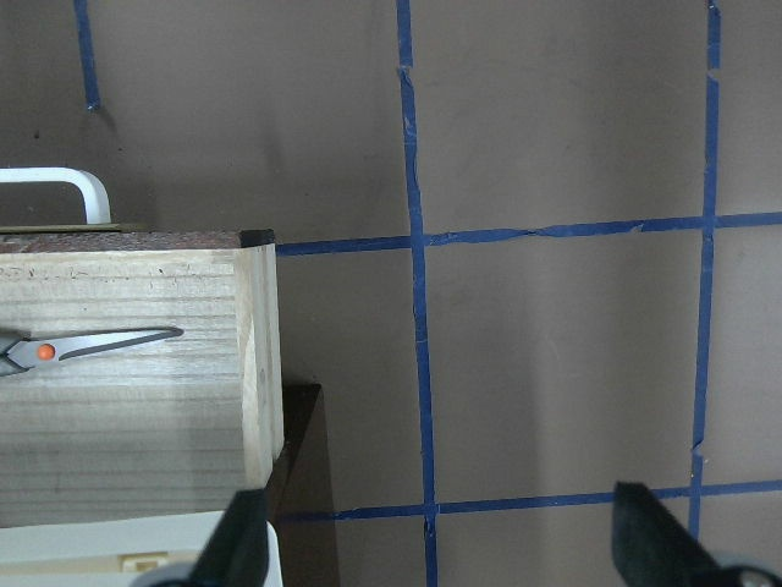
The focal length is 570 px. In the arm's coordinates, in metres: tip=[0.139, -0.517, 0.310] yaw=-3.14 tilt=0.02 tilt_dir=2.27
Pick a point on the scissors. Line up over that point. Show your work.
Scissors: at (22, 354)
Spot straight below the gripper: (405, 316)
Offset right in the image ≈ -0.237 m
Offset up in the image ≈ 0.003 m
Image right, in the arm's axes = (cos(yaw), sin(yaw)) = (cos(-3.14), sin(-3.14)) = (-1.000, -0.002)
Image up, in the arm's axes = (-sin(yaw), cos(yaw)) = (0.002, -1.000)
Move = offset right * image right + offset up * image up = -0.237 * (-1.000, -0.002) + 0.003 * (0.002, -1.000) = (0.237, -0.003) m
Target = tip + move = (0.139, -0.517) + (0.237, -0.003) = (0.376, -0.520) m
Length of the move = sqrt(0.237^2 + (-0.003)^2) = 0.237 m
Lined up to begin with (within 0.02 m)? 0.237 >= 0.02, so no
